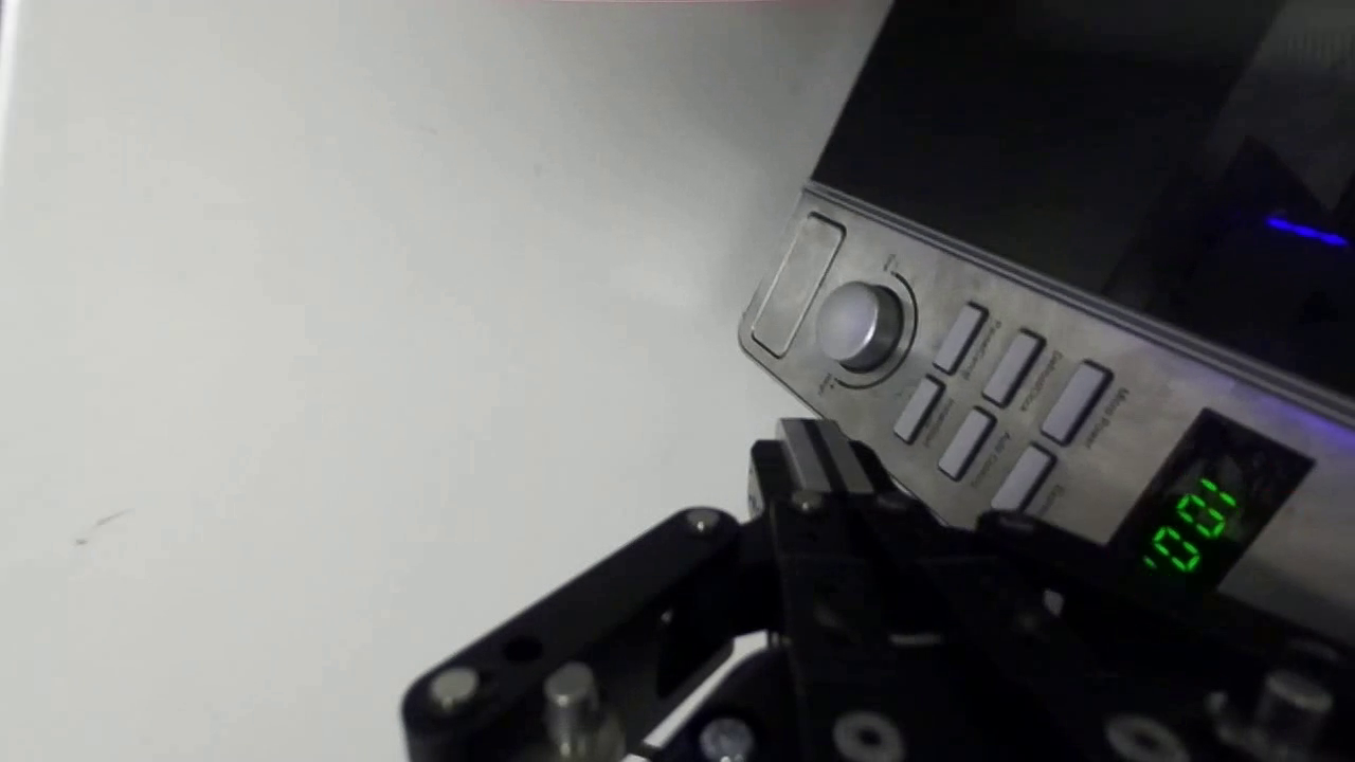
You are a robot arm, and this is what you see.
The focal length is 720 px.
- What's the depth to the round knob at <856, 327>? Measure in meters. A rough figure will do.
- That's 0.26 m.
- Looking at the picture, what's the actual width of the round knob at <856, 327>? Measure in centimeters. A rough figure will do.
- My estimate is 3 cm.
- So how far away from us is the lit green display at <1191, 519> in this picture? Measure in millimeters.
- Its depth is about 174 mm.
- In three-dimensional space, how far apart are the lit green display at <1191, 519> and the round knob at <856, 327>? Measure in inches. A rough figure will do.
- Around 5 in, point to point.
